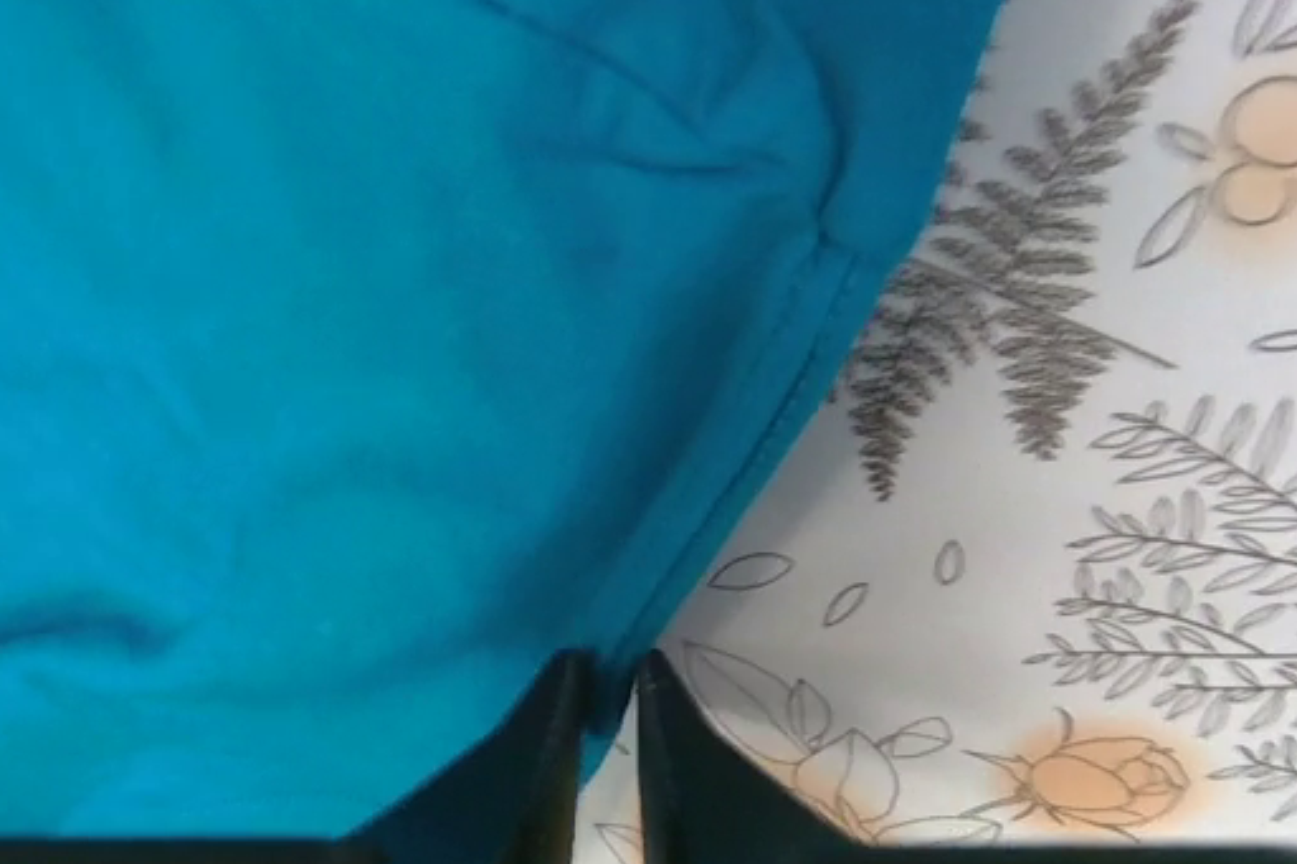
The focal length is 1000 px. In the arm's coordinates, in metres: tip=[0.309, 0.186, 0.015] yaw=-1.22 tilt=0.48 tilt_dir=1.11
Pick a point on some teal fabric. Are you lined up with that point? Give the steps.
Teal fabric: at (325, 317)
Going straight down, the gripper lands at: (611, 664)
Offset right in the image ~ -0.041 m
Offset up in the image ~ 0.049 m
Image right, in the arm's axes = (cos(yaw), sin(yaw)) = (cos(-1.22), sin(-1.22)) = (0.344, -0.939)
Image up, in the arm's axes = (-sin(yaw), cos(yaw)) = (0.939, 0.344)
Move = offset right * image right + offset up * image up = -0.041 * (0.344, -0.939) + 0.049 * (0.939, 0.344) = (0.032, 0.055) m
New position = tip + move = (0.309, 0.186) + (0.032, 0.055) = (0.341, 0.241) m
Length of the move = sqrt(0.032**2 + 0.055**2) = 0.064 m
Lined up (within 0.02 m)? 0.064 >= 0.02, so no
